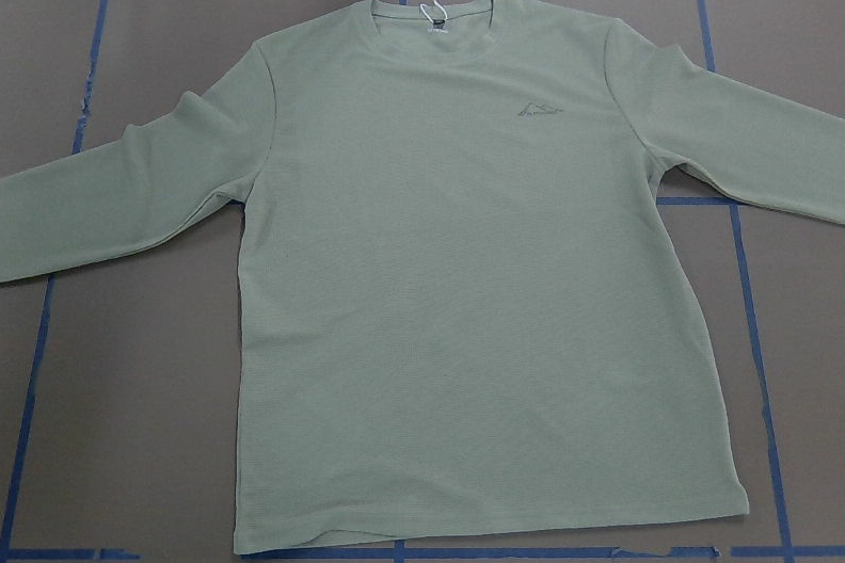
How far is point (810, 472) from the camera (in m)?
0.791
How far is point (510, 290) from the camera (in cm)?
85.9
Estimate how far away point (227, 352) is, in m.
0.831
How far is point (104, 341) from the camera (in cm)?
83.2
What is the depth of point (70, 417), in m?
0.801
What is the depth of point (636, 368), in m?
0.826
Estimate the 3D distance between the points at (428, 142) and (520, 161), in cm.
11.6
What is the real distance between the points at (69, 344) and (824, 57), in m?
1.003
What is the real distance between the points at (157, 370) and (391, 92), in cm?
44.3
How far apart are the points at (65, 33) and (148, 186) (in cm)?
26.9
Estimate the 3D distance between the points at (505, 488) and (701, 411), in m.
0.230
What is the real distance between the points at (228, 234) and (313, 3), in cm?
35.2
